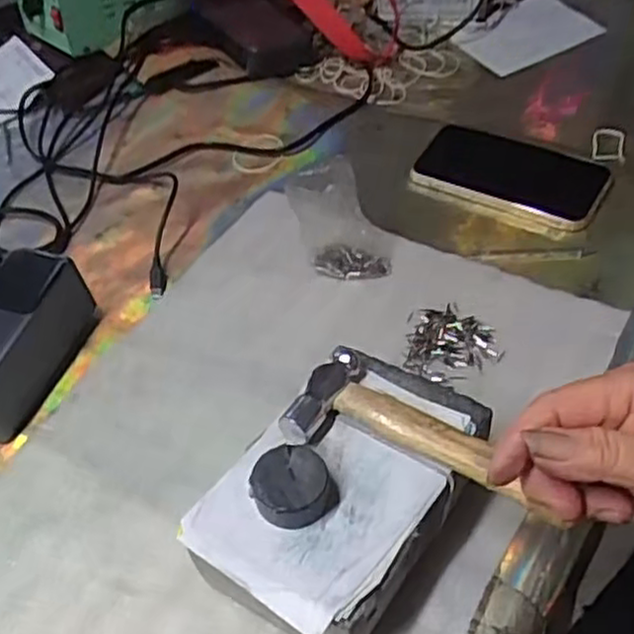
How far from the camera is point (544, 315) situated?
508 millimetres

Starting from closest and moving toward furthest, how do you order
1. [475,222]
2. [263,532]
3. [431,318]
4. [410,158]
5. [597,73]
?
[263,532] < [431,318] < [475,222] < [410,158] < [597,73]

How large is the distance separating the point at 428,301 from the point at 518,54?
30.8 centimetres

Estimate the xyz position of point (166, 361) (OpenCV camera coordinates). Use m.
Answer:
(-0.106, 0.033, 0.510)

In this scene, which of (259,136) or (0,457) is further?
(259,136)

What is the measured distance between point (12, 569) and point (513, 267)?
0.395 meters

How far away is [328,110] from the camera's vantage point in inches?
27.10

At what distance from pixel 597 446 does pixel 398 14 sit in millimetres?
597

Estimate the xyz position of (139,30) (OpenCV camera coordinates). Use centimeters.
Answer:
(-16.7, -26.4, 73.3)

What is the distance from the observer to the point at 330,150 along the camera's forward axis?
2.110 feet

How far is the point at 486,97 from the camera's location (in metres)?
0.735

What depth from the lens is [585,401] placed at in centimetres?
29.6

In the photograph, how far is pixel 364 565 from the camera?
338mm

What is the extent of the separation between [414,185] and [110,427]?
0.310 meters

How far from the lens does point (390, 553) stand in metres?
0.343

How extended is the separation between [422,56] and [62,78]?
0.335 meters

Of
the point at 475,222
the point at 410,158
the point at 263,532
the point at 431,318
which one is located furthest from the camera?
the point at 410,158

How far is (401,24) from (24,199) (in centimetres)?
39.9

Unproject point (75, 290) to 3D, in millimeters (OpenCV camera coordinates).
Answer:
(-169, -17, 517)

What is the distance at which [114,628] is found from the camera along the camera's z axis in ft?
1.265

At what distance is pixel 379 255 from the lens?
0.558 m

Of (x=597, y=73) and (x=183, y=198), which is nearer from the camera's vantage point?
(x=183, y=198)
